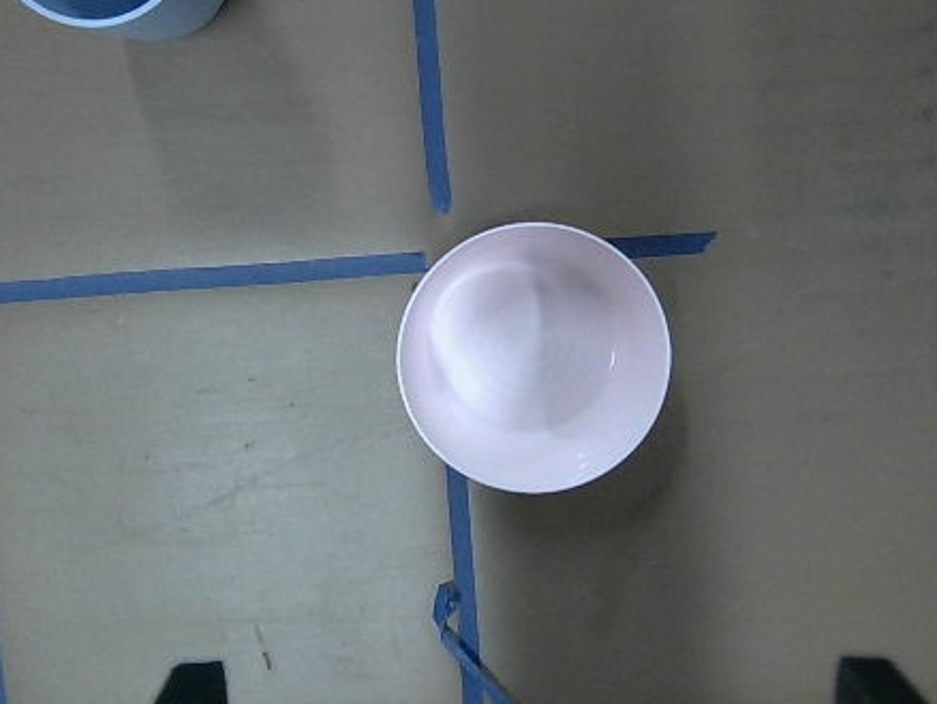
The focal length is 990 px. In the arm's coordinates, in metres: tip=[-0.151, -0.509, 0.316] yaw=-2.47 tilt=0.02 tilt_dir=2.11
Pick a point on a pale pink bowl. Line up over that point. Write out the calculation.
Pale pink bowl: at (535, 360)
Spot straight below the gripper: (487, 351)
Error right in the picture ≈ 0.023 m
Error up in the picture ≈ -0.004 m
Picture right, in the arm's axes = (cos(yaw), sin(yaw)) = (cos(-2.47), sin(-2.47)) = (-0.783, -0.622)
Picture up, in the arm's axes = (-sin(yaw), cos(yaw)) = (0.622, -0.783)
Move = error right × picture right + error up × picture up = 0.023 × (-0.783, -0.622) + (-0.004) × (0.622, -0.783) = (-0.020, -0.011) m
Target = tip + move = (-0.151, -0.509) + (-0.020, -0.011) = (-0.171, -0.520) m
Length of the move = √((-0.020)² + (-0.011)²) = 0.023 m
Lined up already (within 0.02 m)? 0.023 ≥ 0.02, so no
